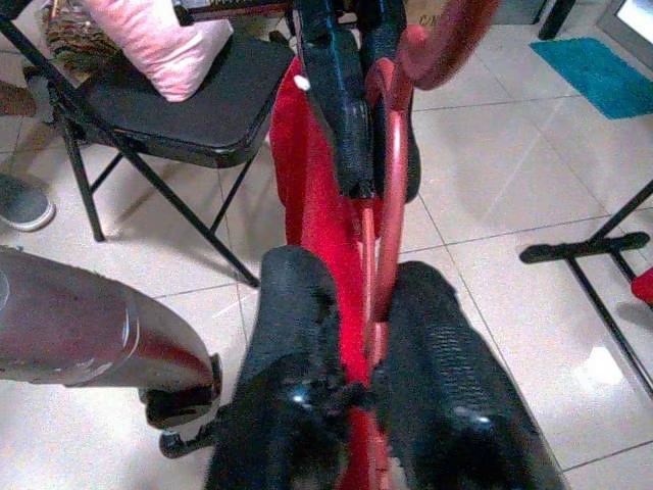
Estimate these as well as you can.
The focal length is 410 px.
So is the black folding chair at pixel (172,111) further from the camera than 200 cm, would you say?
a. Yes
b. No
b.
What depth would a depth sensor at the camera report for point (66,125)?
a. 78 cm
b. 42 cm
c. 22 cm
a.
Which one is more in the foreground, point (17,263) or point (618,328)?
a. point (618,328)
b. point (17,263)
b.
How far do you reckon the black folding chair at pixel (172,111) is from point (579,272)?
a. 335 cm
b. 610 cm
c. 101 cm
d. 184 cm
c.
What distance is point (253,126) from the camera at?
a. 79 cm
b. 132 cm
a.
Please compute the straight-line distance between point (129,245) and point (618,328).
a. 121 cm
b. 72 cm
a.
